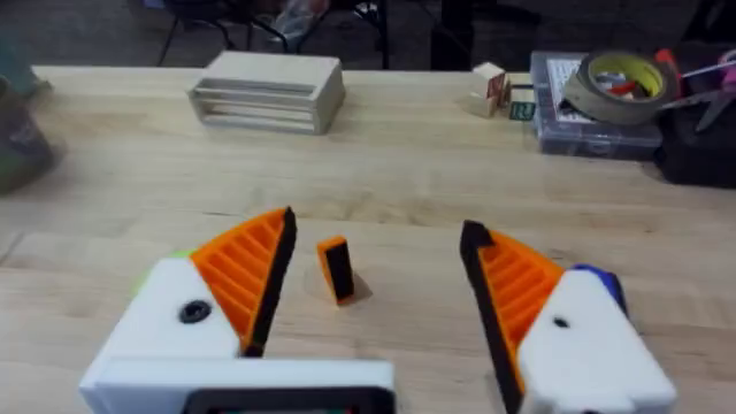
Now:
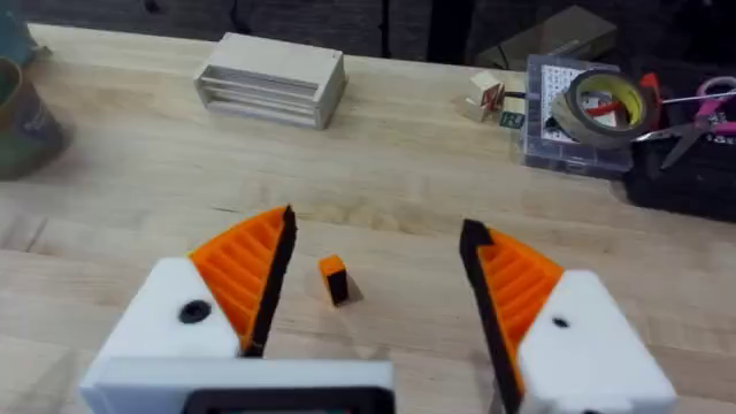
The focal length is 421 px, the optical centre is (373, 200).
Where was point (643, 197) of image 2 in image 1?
[680, 171]
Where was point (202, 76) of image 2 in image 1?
[197, 87]
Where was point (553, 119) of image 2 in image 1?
[566, 100]
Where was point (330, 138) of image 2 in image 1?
[330, 141]
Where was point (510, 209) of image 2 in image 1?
[531, 196]
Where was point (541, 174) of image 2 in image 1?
[560, 160]
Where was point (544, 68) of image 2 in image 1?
[550, 61]
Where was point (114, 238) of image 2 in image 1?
[94, 248]
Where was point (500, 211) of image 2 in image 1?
[520, 197]
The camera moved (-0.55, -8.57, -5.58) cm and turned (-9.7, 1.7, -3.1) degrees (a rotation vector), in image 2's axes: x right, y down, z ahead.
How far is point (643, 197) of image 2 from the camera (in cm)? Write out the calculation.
In image 1: (680, 171)
Lens distortion: small
Corrected for the turn = (680, 171) rotated by (9.7, -1.7, 3.1) degrees = (671, 116)
Shift in y = 116 - 197 = -81 px
Pixels from centre = 116 - 200 = -84 px
Depth = (focal length * move down - pixels from centre * move ahead) / shift = (421 * (-8.57) - (-84) * (-5.58)) / (-81) = (-3607.97 - 468.72) / (-81) = -4076.69 / (-81) = 50.3 cm
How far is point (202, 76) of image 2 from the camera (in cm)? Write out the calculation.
In image 1: (197, 87)
Lens distortion: small
Corrected for the turn = (197, 87) rotated by (9.7, -1.7, 3.1) degrees = (179, -7)
Shift in y = -7 - 76 = -83 px
Pixels from centre = -7 - 200 = -207 px
Depth = (focal length * move down - pixels from centre * move ahead) / shift = (421 * (-8.57) - (-207) * (-5.58)) / (-83) = (-3607.97 - 1155.06) / (-83) = -4763.03 / (-83) = 57.4 cm
